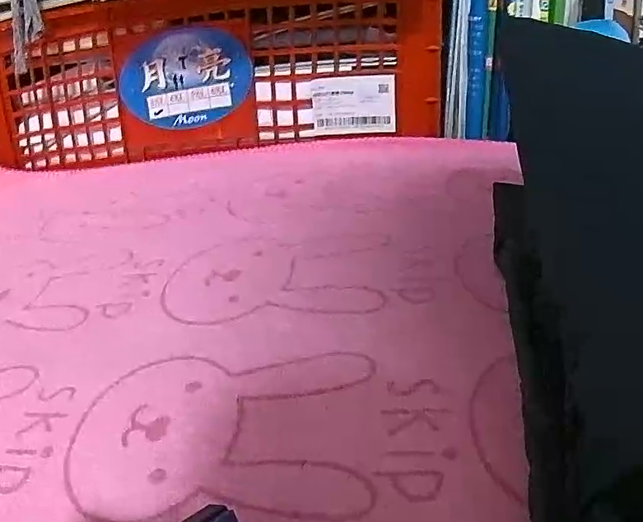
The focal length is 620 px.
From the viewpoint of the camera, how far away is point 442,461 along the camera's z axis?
0.532 ft

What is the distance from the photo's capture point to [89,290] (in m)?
0.27

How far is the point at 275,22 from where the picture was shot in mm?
397

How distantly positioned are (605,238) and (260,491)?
0.11 meters

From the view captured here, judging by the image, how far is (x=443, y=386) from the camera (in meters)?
0.19

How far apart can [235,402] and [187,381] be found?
2.2cm

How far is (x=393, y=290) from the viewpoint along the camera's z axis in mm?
246

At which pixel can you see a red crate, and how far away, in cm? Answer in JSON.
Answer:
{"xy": [215, 71], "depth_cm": 41.8}

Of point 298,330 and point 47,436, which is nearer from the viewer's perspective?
point 47,436

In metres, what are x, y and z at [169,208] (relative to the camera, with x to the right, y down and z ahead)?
(-0.089, -0.032, 0.350)

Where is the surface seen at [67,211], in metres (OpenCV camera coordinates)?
(-0.162, -0.036, 0.369)

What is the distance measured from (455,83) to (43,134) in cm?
31.6

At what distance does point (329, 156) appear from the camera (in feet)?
1.33

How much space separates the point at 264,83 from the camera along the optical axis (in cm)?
41.8

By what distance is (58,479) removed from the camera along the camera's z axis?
0.554 ft

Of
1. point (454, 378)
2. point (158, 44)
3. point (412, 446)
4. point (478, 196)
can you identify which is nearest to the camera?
point (412, 446)

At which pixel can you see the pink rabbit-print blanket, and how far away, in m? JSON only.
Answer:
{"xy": [157, 244], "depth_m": 0.308}

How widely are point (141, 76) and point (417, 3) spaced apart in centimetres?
19.9

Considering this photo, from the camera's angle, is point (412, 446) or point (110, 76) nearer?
point (412, 446)
